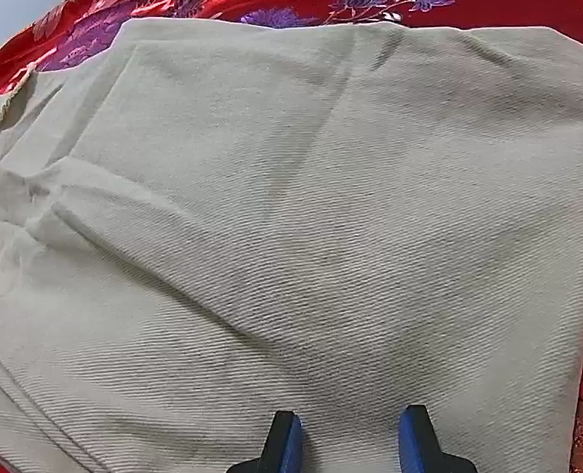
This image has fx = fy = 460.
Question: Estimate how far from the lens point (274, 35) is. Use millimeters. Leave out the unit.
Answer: 186

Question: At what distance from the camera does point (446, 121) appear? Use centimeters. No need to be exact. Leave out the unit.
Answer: 14

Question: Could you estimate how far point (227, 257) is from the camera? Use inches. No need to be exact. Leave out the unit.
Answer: 5

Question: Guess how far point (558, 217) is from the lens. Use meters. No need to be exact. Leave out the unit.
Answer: 0.11

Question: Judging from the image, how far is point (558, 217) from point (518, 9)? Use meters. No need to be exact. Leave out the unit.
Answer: 0.17

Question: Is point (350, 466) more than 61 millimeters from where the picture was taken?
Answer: yep

